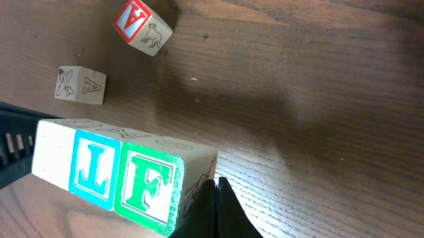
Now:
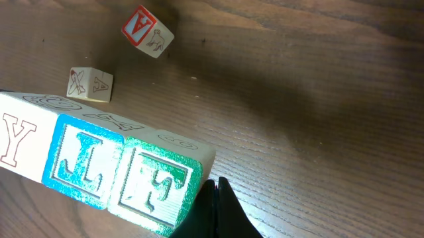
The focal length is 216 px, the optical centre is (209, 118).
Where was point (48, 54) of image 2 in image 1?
[39, 51]
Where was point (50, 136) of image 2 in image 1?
moved
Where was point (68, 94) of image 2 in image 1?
[56, 96]
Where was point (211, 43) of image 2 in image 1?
[213, 39]
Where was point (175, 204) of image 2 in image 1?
moved
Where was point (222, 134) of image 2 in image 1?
[225, 144]
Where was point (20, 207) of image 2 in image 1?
[11, 214]
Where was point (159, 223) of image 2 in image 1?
moved
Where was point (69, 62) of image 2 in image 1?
[61, 60]
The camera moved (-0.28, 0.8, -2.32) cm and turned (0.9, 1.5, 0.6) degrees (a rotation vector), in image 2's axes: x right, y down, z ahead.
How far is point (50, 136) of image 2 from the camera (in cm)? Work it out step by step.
In image 1: it moved, so can't triangulate
Estimated depth ≈ 8.3 cm
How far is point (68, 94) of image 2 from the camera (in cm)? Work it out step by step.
In image 1: (56, 96)
Lens distortion: small
With the camera's turn undone = (56, 96) rotated by (-0.9, -1.5, -0.6) degrees = (47, 101)
Shift in x = 47 - 68 = -21 px
Pixels from centre = 47 - 209 = -162 px
Depth = (focal length * move right - pixels from centre * move ahead) / shift = (216 * (-0.28) - (-162) * (-2.32)) / (-21) = (-60.48 - 375.84) / (-21) = -436.32 / (-21) = 20.8 cm
